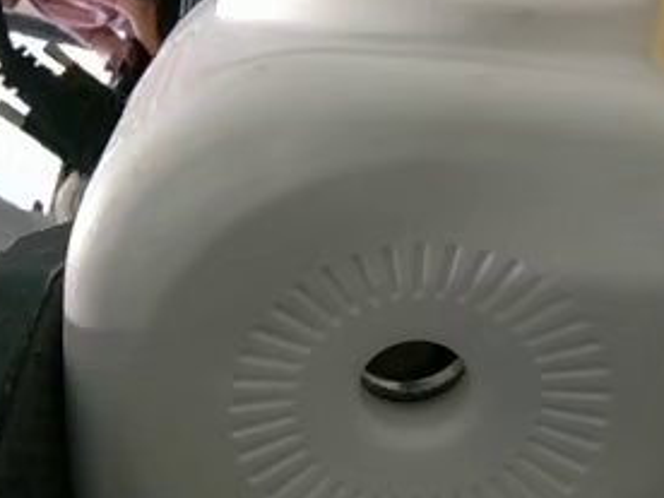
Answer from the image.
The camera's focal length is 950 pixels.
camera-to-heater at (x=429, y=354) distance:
0.077 m.
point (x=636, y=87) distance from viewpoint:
0.066 m.
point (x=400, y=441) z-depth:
0.077 m.
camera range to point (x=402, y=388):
0.078 m.
